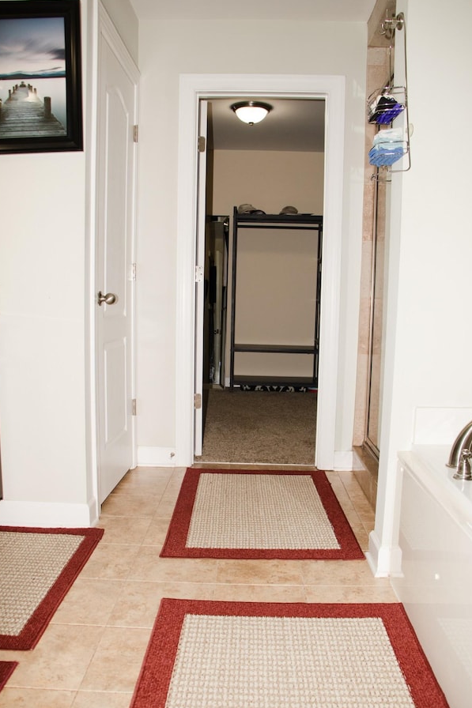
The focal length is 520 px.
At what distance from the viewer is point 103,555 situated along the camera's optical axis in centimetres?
204

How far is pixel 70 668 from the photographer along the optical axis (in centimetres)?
142

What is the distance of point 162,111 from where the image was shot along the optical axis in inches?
116

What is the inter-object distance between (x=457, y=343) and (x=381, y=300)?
3.23 ft

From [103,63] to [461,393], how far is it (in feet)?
6.65

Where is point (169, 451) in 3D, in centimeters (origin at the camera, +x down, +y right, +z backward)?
(58, -39, -309)

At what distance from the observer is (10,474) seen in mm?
2264

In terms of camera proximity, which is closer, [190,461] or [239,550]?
[239,550]

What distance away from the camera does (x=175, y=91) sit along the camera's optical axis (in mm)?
2925

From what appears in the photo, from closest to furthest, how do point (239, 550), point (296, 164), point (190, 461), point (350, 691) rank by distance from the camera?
1. point (350, 691)
2. point (239, 550)
3. point (190, 461)
4. point (296, 164)

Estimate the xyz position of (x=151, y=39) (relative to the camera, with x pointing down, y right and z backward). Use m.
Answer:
(-1.73, -0.47, -2.90)

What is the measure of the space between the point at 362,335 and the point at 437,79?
1510mm

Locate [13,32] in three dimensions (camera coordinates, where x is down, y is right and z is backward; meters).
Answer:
(-1.25, -0.87, -2.06)

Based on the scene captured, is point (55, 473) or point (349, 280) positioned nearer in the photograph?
point (55, 473)

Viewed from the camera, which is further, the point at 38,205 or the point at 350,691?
the point at 38,205

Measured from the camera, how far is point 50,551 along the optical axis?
6.66 feet

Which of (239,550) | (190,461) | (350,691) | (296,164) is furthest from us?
(296,164)

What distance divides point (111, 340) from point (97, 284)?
0.36 m

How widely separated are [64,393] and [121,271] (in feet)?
2.63

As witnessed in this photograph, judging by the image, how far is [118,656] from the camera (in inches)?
58.1

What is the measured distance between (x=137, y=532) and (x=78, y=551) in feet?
0.92

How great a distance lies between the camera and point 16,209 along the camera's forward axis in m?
2.14

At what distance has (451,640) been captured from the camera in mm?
1305
